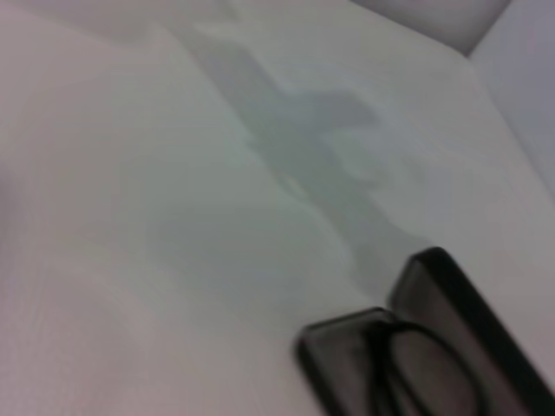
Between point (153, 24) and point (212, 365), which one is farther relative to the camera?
point (153, 24)

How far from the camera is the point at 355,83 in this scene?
510mm

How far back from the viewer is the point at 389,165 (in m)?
0.45

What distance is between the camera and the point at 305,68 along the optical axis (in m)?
0.48

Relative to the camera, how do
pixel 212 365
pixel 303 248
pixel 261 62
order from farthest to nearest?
pixel 261 62
pixel 303 248
pixel 212 365

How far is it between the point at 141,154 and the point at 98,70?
2.85 inches

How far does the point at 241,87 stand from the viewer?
1.351 ft

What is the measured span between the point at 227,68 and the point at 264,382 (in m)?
0.26

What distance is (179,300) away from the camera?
26.3 cm

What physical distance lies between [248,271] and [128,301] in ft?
0.24

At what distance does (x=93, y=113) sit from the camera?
31.9 centimetres

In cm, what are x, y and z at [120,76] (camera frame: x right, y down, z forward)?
(-10.8, -8.9, 35.1)

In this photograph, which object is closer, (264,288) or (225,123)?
(264,288)

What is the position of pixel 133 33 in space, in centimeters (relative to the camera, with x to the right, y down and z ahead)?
(-10.9, -12.9, 38.6)

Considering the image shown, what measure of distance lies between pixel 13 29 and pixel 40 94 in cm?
5.4

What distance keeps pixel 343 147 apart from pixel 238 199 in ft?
0.43

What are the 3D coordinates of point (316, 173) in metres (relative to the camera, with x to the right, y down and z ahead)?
(0.024, -0.027, 0.389)

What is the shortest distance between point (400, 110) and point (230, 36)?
0.18 m

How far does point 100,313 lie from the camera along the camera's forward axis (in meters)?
0.24

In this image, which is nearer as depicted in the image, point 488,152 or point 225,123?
point 225,123

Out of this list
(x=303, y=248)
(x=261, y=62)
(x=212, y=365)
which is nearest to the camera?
(x=212, y=365)

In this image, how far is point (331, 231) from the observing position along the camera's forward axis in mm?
353

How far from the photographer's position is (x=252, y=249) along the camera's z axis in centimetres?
31.2
